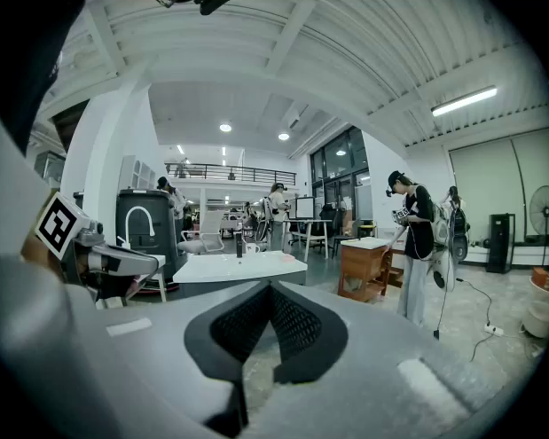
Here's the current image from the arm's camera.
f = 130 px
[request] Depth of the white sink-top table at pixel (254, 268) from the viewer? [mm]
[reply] 712 mm.
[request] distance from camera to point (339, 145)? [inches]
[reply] 203.0 in.
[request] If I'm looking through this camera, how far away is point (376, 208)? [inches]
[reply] 139.5 in.
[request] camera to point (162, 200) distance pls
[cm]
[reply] 105.9 cm.
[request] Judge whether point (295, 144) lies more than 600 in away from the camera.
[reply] No.
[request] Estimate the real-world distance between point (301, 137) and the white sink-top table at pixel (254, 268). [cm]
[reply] 743.6 cm.
